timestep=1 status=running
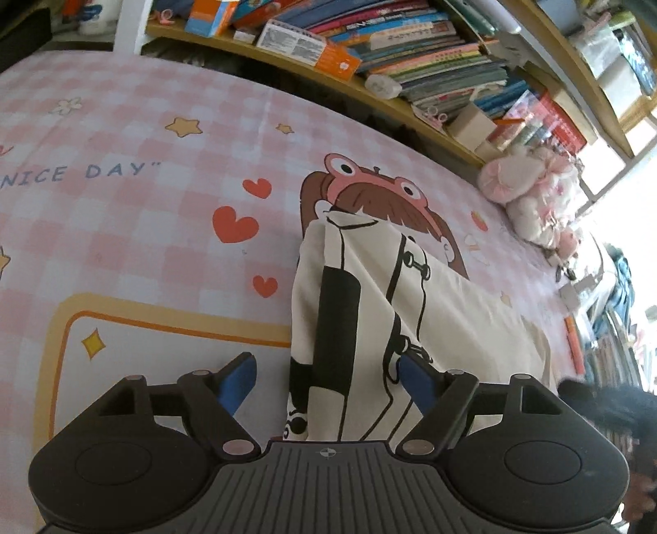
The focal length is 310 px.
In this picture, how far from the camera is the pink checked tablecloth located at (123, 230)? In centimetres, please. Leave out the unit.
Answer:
16.0
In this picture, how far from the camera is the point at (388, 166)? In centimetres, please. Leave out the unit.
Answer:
35.9
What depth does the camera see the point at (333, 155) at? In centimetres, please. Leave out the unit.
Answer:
31.3
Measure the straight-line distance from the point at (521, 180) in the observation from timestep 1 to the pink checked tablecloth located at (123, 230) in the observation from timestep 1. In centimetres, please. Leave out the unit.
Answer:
56.0
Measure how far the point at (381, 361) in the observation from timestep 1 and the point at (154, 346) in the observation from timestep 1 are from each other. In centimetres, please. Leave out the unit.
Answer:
11.7
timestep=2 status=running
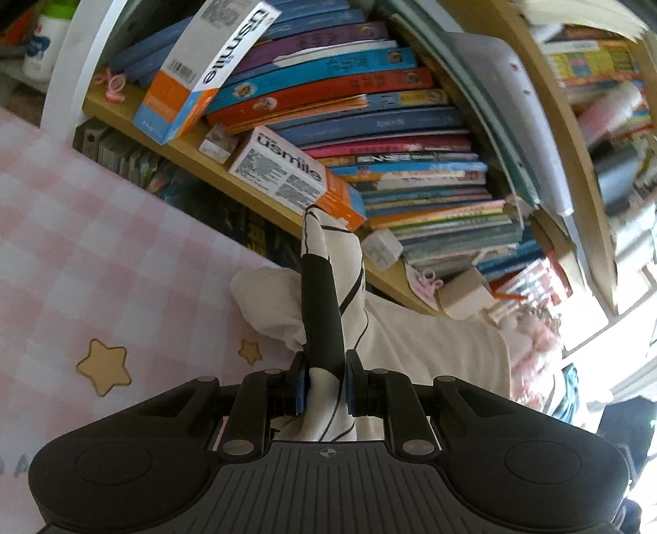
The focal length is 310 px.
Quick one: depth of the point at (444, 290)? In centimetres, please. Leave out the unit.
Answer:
45.2
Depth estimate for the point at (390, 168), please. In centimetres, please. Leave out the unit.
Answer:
32.5
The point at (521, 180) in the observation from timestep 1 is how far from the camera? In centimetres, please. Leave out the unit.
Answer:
43.5
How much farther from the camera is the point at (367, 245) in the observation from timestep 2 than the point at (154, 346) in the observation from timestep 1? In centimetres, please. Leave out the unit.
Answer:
21.4
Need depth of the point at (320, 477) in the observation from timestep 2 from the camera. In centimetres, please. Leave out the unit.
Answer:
5.1
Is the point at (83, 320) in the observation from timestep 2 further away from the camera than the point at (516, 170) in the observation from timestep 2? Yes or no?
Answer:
No.
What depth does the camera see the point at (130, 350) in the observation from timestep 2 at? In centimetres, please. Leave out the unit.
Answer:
15.6
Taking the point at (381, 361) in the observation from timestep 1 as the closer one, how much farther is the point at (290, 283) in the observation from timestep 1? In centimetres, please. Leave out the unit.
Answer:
5.9
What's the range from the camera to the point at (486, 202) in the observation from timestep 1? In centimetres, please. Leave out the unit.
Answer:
48.1
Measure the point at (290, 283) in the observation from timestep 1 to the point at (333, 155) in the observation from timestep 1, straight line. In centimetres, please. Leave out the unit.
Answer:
18.1
